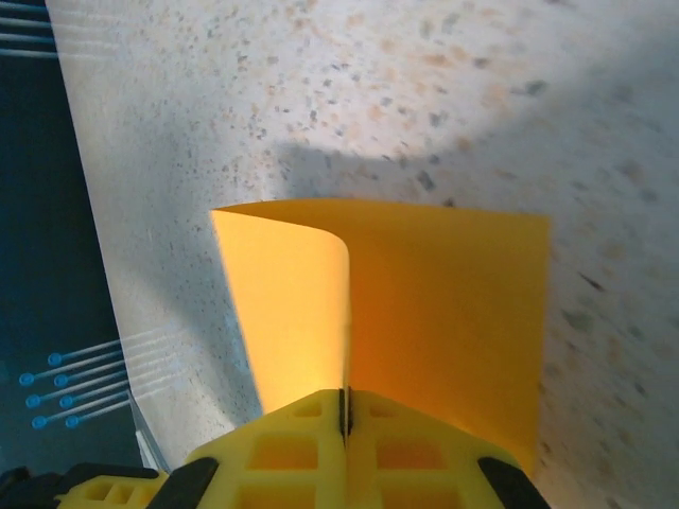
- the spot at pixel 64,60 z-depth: 507 mm.
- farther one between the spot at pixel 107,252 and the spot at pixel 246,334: The spot at pixel 107,252.
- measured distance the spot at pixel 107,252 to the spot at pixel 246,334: 446 mm.
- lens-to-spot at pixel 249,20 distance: 134 mm.
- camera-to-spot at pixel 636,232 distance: 60 mm.
